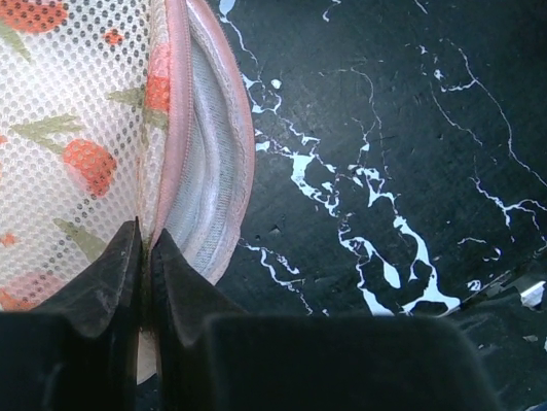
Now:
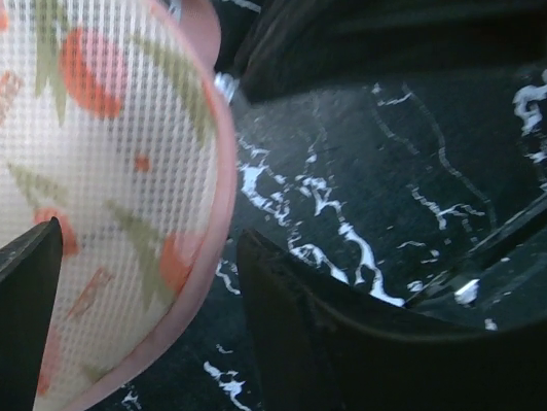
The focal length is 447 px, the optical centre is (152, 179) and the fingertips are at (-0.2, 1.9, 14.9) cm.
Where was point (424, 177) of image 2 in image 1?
[488, 170]
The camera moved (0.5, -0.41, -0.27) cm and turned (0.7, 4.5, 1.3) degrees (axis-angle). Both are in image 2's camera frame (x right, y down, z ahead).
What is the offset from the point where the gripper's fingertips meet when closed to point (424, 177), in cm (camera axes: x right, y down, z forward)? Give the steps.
In image 1: (488, 170)
Lens distortion: small, but the point shifts too little to triangulate reliably
Depth by eye ≈ 22.0 cm
Right of the camera = (x - centre x) · depth / focal length = (424 - 152) · 22.0 / 447 = 13.4 cm
Down from the camera = (y - centre y) · depth / focal length = (177 - 179) · 22.0 / 447 = -0.1 cm
Offset = (right, down, depth) - fingertips = (13.4, -0.1, 22.0) - (-0.2, 1.9, 14.9) = (13.6, -2.0, 7.1) cm
Would the fingertips close on that exact spot? no
